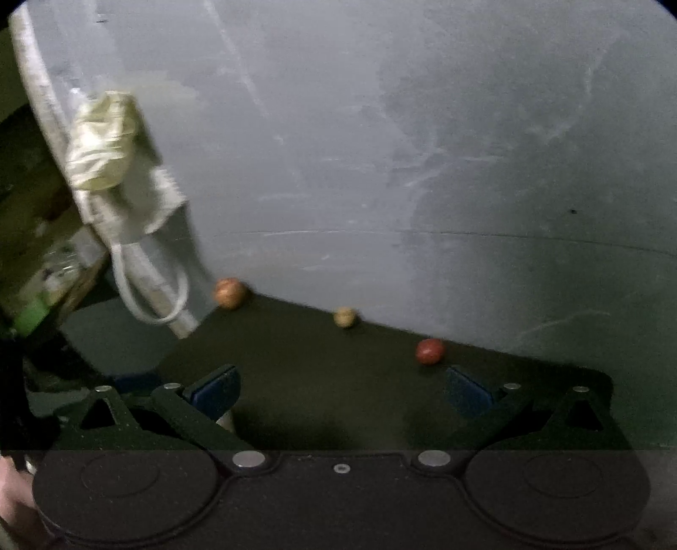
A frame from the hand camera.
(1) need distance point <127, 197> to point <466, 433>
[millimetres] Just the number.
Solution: 693
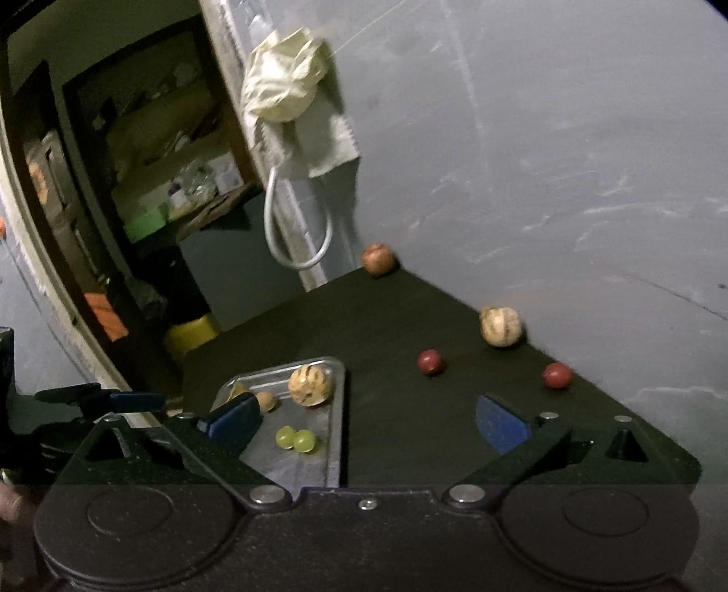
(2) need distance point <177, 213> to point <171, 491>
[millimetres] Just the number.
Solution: 2173
